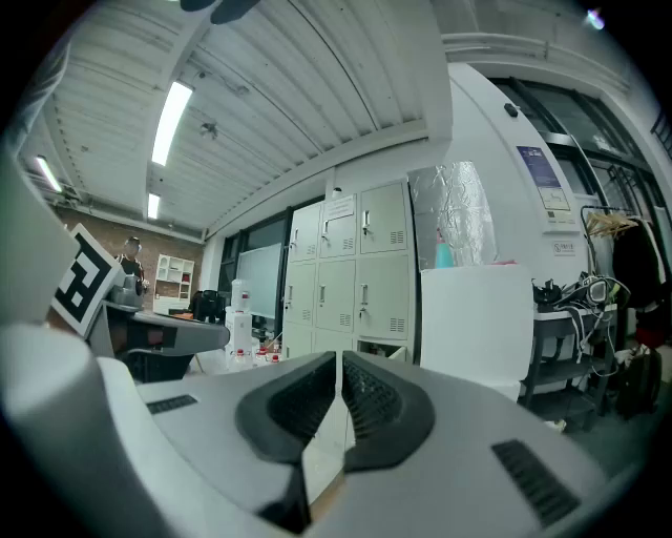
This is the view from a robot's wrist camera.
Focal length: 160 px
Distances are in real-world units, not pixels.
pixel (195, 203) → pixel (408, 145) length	3.70 m.
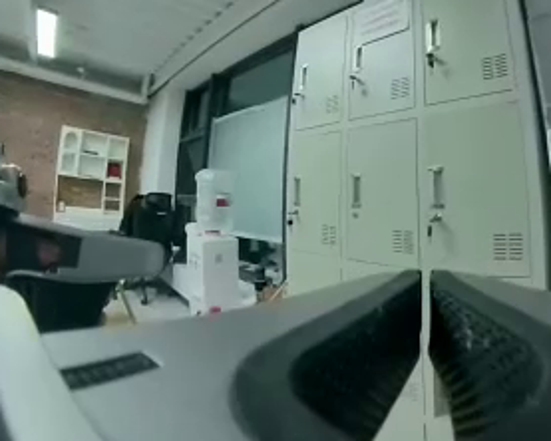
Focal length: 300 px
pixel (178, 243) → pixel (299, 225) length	2.44 m.
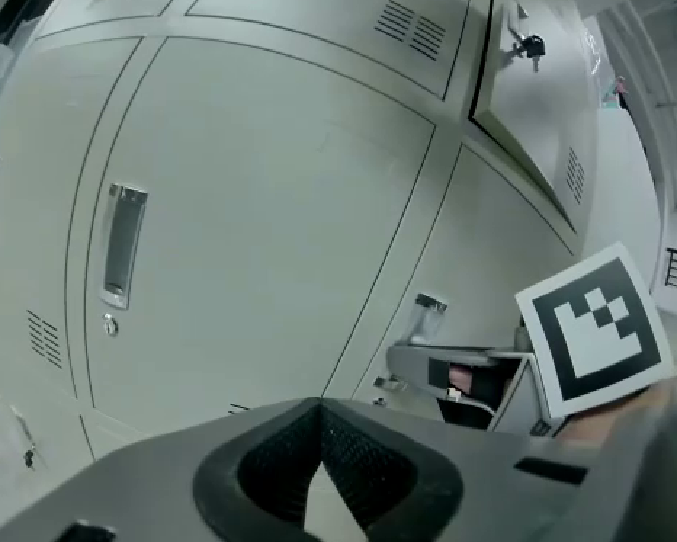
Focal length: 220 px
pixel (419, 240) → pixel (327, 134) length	0.11 m.
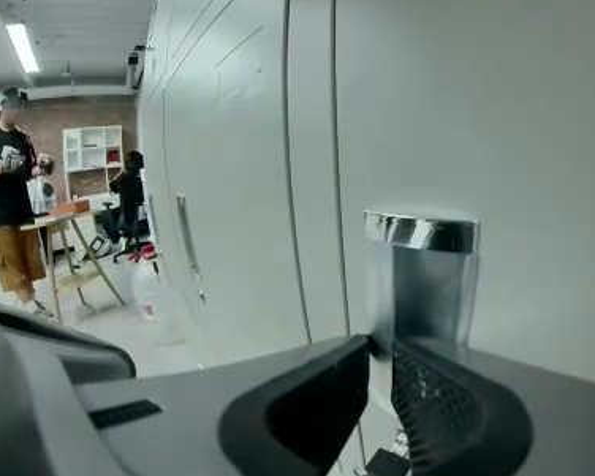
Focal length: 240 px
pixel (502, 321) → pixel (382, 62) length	0.09 m.
